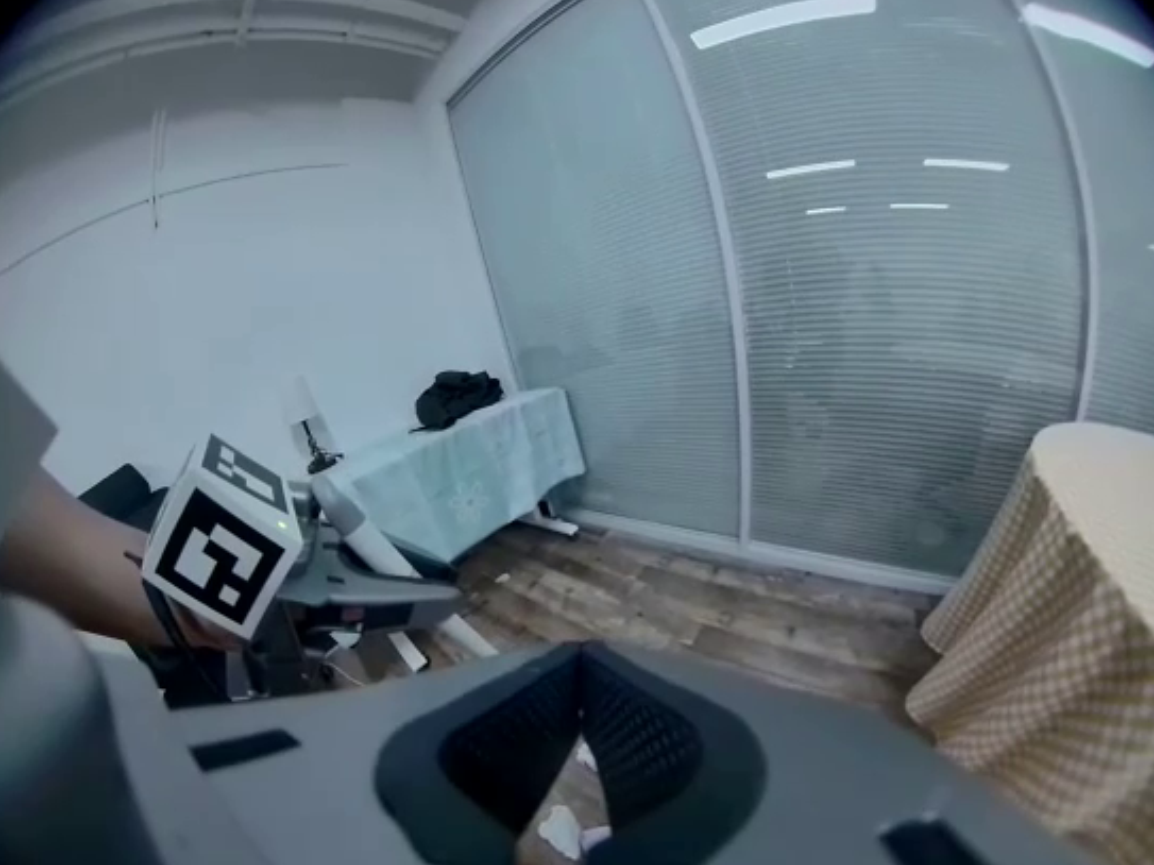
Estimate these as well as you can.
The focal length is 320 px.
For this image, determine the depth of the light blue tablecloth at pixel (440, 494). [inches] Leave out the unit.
40.6
